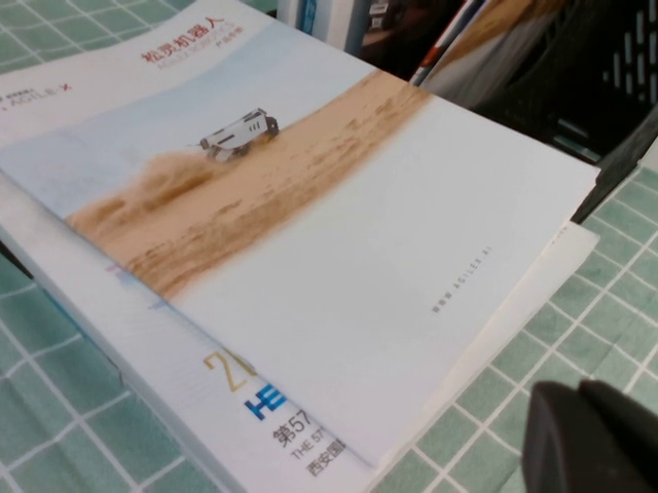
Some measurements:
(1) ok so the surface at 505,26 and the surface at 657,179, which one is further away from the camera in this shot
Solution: I think the surface at 657,179.
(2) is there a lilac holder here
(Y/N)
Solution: N
